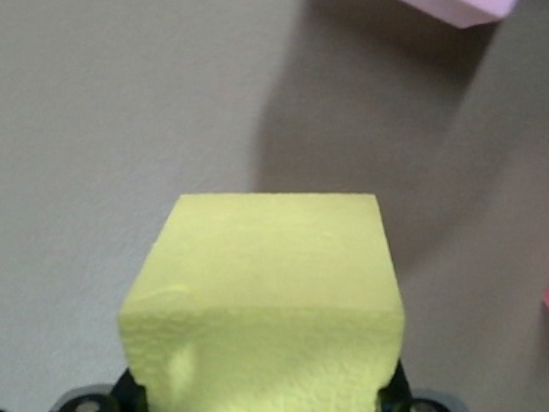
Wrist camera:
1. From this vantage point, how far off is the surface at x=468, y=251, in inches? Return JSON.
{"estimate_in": 8.5}
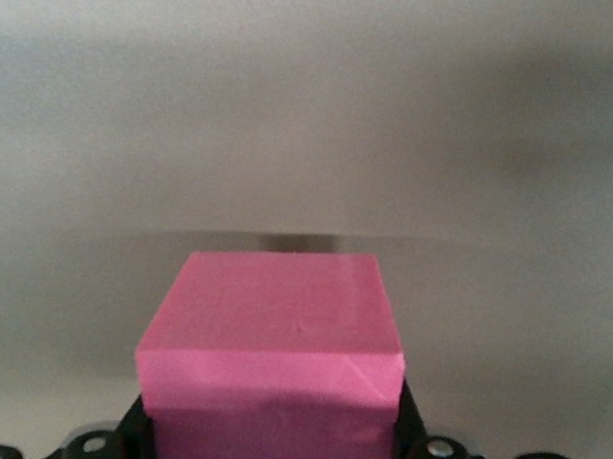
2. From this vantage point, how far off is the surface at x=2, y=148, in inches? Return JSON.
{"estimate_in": 7.6}
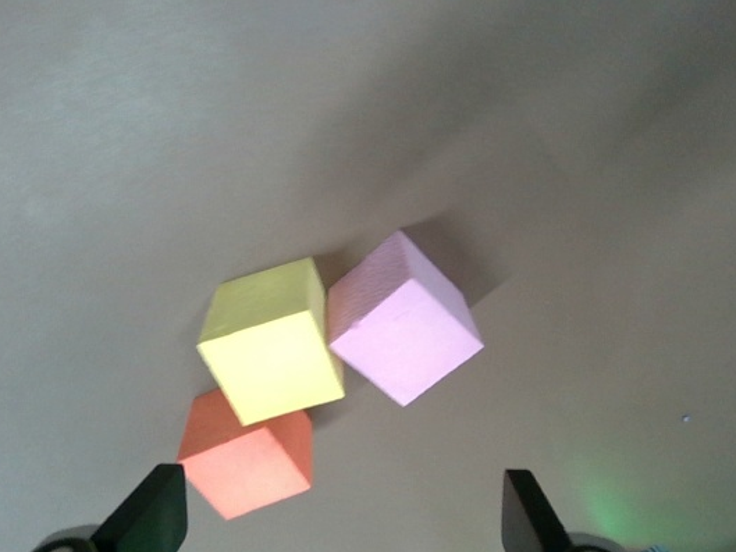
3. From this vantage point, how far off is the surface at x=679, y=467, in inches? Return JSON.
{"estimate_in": 17.7}
